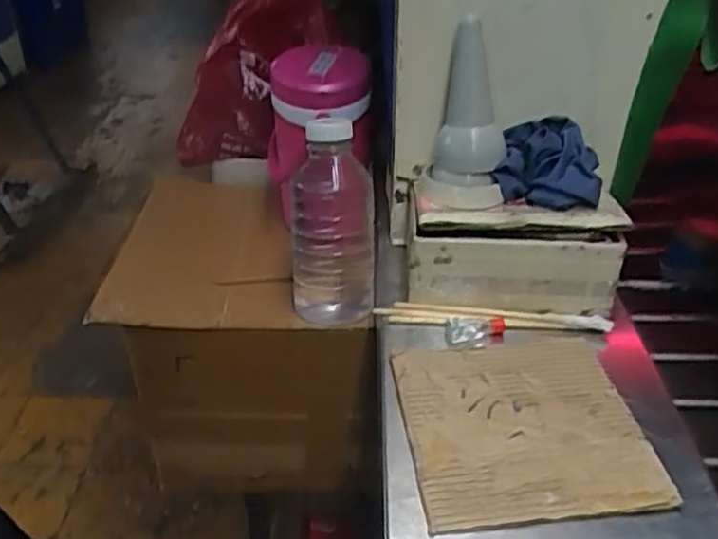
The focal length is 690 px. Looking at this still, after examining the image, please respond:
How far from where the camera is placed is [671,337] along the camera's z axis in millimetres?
749

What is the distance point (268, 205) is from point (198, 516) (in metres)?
0.783

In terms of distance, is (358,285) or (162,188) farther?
(162,188)

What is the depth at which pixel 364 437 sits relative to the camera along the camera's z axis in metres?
0.869

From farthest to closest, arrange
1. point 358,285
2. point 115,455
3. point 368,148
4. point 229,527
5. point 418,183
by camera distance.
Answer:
1. point 115,455
2. point 229,527
3. point 368,148
4. point 358,285
5. point 418,183

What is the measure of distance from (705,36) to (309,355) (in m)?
0.517

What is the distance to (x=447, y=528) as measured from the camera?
18.18 inches

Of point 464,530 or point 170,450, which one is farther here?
point 170,450

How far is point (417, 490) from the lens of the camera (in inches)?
19.12

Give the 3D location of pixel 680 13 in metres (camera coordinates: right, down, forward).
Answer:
(0.298, -0.237, 0.639)

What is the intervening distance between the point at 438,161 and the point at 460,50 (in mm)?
107

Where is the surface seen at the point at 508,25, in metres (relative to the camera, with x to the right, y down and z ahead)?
(0.140, -0.228, 0.645)

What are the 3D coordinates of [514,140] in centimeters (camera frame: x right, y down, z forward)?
(15.1, -12.5, 67.0)

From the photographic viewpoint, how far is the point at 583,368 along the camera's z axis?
1.936ft

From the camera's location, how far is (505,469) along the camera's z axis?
1.627 ft

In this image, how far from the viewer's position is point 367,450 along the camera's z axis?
0.896 metres

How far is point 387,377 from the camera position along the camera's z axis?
0.592 meters

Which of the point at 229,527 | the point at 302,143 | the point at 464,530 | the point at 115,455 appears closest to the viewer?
the point at 464,530

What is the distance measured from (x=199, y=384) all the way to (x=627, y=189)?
1.776ft

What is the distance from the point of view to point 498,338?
2.092ft

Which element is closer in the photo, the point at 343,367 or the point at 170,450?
the point at 343,367

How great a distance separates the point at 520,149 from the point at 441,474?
323 millimetres

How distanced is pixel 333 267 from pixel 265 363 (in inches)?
5.81
